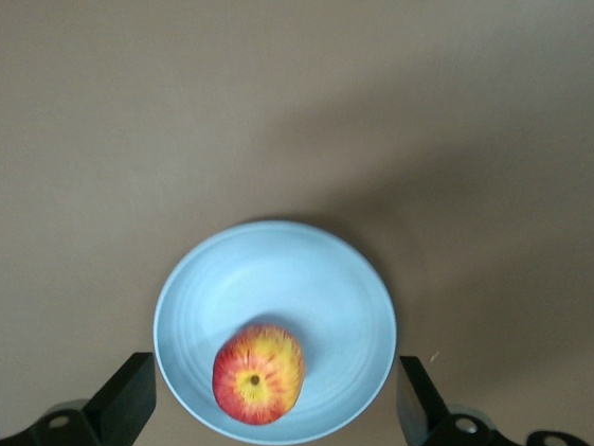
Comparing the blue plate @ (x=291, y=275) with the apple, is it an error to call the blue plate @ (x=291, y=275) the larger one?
no
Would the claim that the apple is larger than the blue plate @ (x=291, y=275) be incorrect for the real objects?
yes
